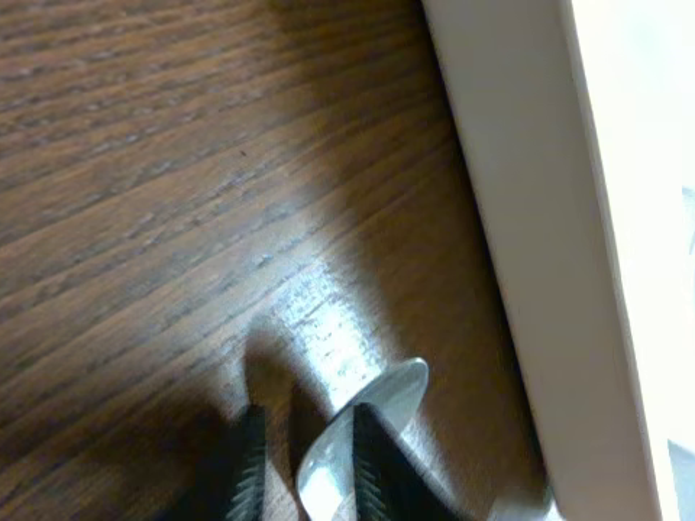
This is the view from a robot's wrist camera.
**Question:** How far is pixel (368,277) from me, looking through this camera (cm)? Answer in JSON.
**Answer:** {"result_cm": 12.8}

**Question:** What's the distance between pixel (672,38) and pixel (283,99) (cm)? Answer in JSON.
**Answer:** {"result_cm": 22.2}

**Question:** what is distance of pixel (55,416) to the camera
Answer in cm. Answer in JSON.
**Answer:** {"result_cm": 7.1}

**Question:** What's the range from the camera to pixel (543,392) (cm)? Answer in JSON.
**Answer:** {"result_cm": 18.4}

